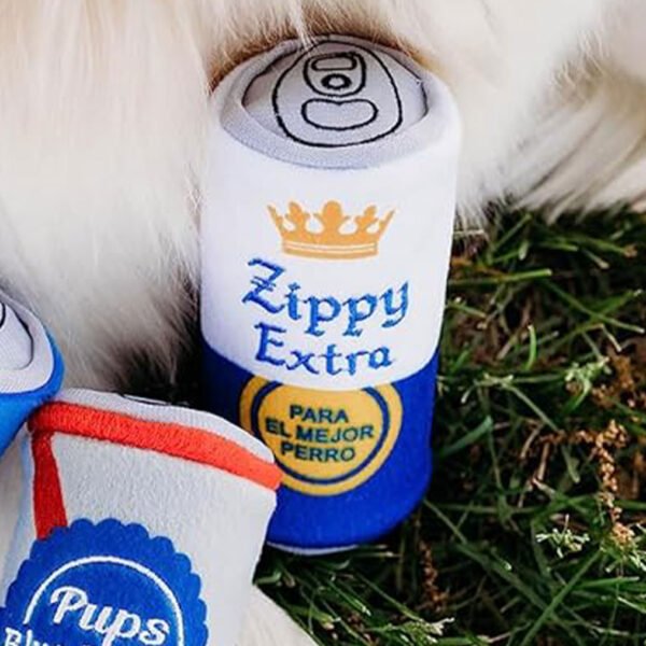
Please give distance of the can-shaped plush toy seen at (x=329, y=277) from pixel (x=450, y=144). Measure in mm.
43 mm
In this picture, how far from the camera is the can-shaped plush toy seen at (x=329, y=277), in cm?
64.9 cm
